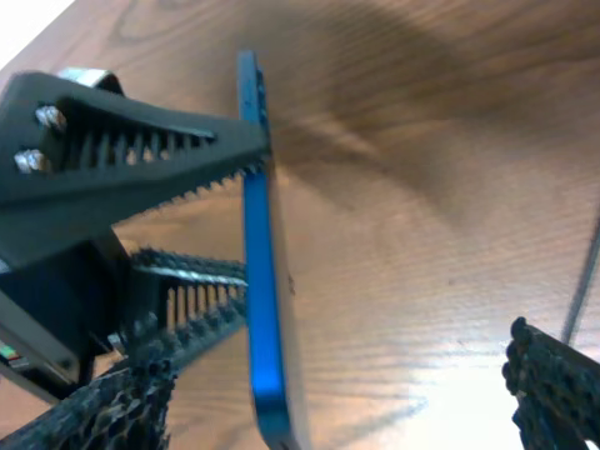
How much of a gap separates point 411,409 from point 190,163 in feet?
0.798

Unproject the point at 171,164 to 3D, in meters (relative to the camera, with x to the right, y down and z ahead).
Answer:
(-0.035, -0.016, 0.112)

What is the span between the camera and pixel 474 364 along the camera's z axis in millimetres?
256

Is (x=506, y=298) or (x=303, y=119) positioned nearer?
(x=506, y=298)

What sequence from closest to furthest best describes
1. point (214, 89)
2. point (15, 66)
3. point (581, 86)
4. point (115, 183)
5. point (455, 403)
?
point (115, 183) < point (581, 86) < point (455, 403) < point (214, 89) < point (15, 66)

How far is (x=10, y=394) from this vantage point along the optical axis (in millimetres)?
572

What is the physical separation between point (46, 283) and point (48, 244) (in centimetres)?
3.6

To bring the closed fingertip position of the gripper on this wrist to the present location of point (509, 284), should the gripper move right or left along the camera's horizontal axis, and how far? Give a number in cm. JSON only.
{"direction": "right", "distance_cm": 12.7}

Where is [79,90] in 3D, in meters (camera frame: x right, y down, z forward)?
(-0.066, -0.040, 0.124)

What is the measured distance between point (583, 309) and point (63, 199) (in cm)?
26.1

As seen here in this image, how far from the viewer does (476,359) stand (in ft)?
0.837

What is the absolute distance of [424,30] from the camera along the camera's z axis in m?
0.288

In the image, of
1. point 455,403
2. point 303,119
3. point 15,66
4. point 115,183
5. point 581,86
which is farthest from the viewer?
point 15,66

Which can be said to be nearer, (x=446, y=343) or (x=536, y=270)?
(x=536, y=270)

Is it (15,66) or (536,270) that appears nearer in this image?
(536,270)

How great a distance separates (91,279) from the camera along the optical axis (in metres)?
0.167

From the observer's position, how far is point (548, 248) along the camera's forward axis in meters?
0.237

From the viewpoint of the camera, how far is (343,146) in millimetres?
318

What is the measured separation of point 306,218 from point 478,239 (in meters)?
0.134

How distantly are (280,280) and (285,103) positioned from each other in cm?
27.1

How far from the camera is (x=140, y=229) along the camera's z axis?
0.445m

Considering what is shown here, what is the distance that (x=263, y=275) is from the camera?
0.332ft

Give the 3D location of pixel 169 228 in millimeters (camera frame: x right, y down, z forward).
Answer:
(-132, 3, 421)

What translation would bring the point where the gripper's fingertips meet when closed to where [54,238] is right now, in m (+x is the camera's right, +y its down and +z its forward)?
(-0.064, -0.031, 0.005)

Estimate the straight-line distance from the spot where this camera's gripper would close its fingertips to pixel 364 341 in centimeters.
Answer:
21.4

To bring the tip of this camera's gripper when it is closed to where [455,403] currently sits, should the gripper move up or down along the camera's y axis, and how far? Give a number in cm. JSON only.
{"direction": "down", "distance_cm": 8.3}

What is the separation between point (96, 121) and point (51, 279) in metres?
0.052
